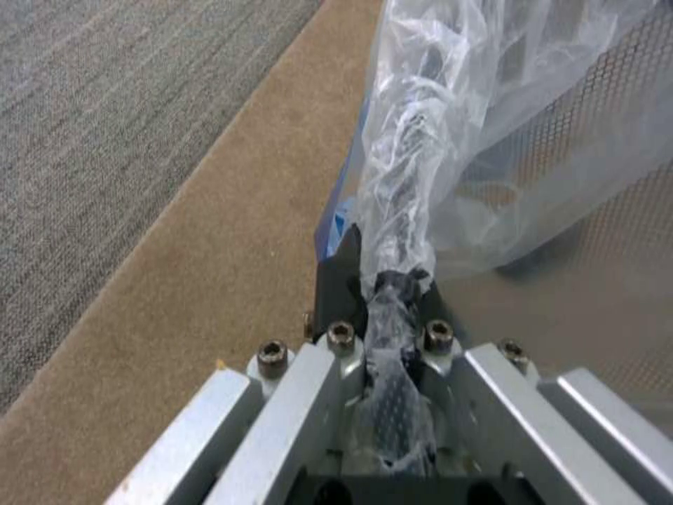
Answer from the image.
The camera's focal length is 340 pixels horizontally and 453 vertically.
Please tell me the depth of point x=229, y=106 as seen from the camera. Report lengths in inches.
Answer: Looks like 22.0 in.
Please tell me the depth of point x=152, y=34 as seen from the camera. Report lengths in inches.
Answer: Looks like 23.2 in.
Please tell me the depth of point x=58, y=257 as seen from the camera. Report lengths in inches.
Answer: Looks like 15.7 in.
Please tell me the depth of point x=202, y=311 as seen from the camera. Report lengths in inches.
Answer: Looks like 16.1 in.
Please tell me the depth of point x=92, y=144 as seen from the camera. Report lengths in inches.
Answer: Looks like 18.6 in.
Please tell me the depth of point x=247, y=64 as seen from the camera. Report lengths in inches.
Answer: Looks like 24.0 in.
